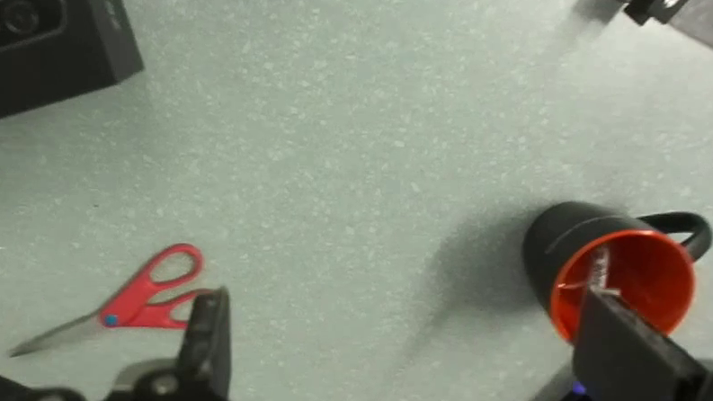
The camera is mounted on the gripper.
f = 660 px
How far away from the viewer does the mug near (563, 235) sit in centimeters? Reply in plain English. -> Its depth is about 46.2 cm.
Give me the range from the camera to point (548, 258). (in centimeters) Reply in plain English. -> About 46.2 cm.
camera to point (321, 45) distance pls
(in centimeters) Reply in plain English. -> The depth is 46.4 cm.
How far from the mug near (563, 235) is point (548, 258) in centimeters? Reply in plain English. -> Best guess: 1.8 cm.
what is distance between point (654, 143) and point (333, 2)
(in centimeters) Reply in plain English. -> The distance is about 25.3 cm.
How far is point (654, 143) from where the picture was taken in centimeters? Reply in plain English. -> About 50.9 cm.
